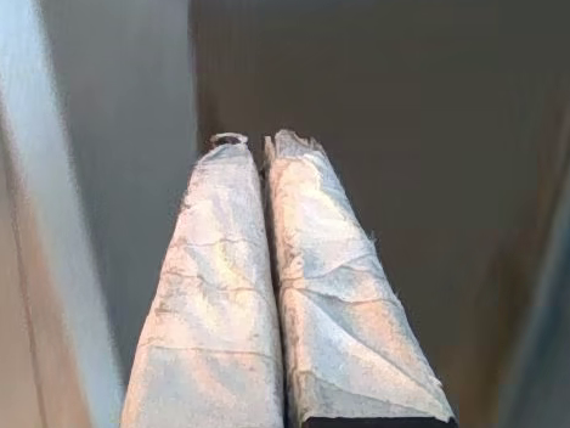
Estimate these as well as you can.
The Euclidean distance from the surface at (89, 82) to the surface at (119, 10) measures 0.3 metres.
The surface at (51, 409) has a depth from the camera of 1.0 metres.
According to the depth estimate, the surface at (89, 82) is 1.5 metres from the camera.
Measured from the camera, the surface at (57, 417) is 1.0 metres away.
